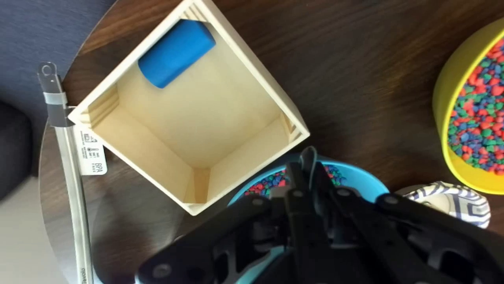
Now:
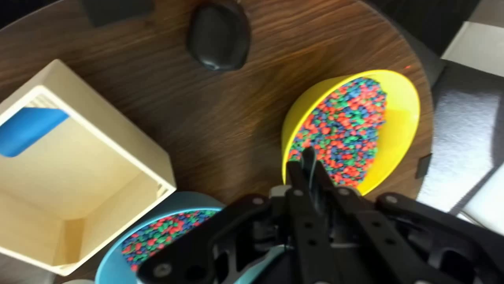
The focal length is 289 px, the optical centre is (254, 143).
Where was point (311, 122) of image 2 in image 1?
[477, 77]
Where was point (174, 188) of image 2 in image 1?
[308, 133]
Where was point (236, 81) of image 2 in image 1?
[383, 19]
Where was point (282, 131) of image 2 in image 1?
[435, 89]
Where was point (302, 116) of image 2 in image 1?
[480, 49]
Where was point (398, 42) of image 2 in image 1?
out of view
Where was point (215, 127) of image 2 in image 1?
[351, 79]
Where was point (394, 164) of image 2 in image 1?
out of view
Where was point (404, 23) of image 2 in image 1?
out of view
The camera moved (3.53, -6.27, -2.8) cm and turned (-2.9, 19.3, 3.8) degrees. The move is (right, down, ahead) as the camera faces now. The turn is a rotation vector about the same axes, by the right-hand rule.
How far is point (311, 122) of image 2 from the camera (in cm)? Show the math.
Match in image 1: (477, 77)
Lens distortion: small
Without the rotation = (477, 77) rotated by (2.9, -19.3, -3.8) degrees = (347, 64)
Disparity in y = 64 − 122 = -58 px
Pixels from centre = 64 − 143 = -79 px
Depth = (focal length × move down − pixels from centre × move ahead) ÷ disparity = (289 × (-6.27) − (-79) × (-2.8)) ÷ (-58) = (-1812.03 − 221.2) ÷ (-58) = -2033.23 ÷ (-58) = 35.1 cm
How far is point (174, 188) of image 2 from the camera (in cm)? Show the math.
Match in image 1: (308, 133)
Lens distortion: small
Without the rotation = (308, 133) rotated by (2.9, -19.3, -3.8) degrees = (208, 118)
Disparity in y = 118 − 188 = -70 px
Pixels from centre = 118 − 143 = -25 px
Depth = (focal length × move down − pixels from centre × move ahead) ÷ disparity = (289 × (-6.27) − (-25) × (-2.8)) ÷ (-70) = (-1812.03 − 70) ÷ (-70) = -1882.03 ÷ (-70) = 26.9 cm
